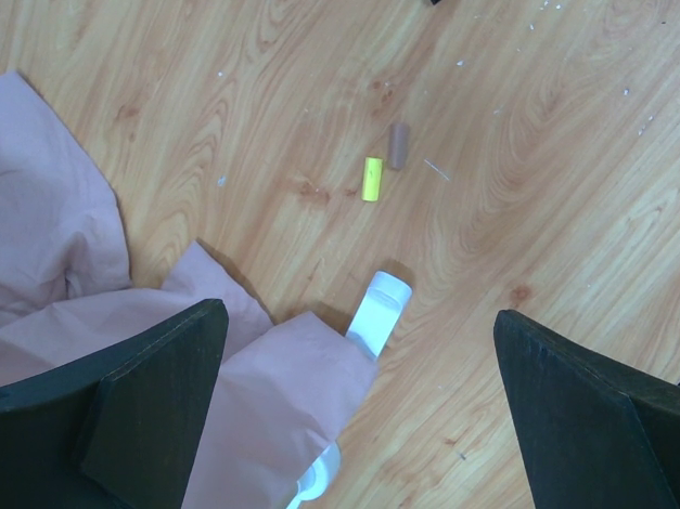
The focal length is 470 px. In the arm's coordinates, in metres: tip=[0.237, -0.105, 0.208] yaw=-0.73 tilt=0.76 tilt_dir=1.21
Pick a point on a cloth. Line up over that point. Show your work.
Cloth: pixel (14, 297)
Going straight down, the gripper lands at: (451, 236)
Offset right in the picture ≈ -0.369 m
Offset up in the picture ≈ -0.070 m
Picture right, in the arm's axes = (cos(yaw), sin(yaw)) = (cos(-0.73), sin(-0.73)) = (0.745, -0.667)
Picture up, in the arm's axes = (-sin(yaw), cos(yaw)) = (0.667, 0.745)
Move = offset right × picture right + offset up × picture up = -0.369 × (0.745, -0.667) + (-0.070) × (0.667, 0.745) = (-0.322, 0.194) m
New position = tip + move = (0.237, -0.105) + (-0.322, 0.194) = (-0.085, 0.089) m
Distance to move = √((-0.322)² + 0.194²) = 0.376 m
Lined up before moving (within 0.02 m)? 0.376 ≥ 0.02, so no
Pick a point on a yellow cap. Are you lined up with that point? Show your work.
Yellow cap: pixel (372, 162)
Going straight down, the gripper lands at: (451, 236)
Offset right in the picture ≈ -0.055 m
Offset up in the picture ≈ 0.050 m
Picture right, in the arm's axes = (cos(yaw), sin(yaw)) = (cos(-0.73), sin(-0.73)) = (0.745, -0.667)
Picture up, in the arm's axes = (-sin(yaw), cos(yaw)) = (0.667, 0.745)
Move = offset right × picture right + offset up × picture up = -0.055 × (0.745, -0.667) + 0.050 × (0.667, 0.745) = (-0.008, 0.074) m
New position = tip + move = (0.237, -0.105) + (-0.008, 0.074) = (0.229, -0.031) m
Distance to move = √((-0.008)² + 0.074²) = 0.074 m
Lined up (within 0.02 m)? 0.074 ≥ 0.02, so no
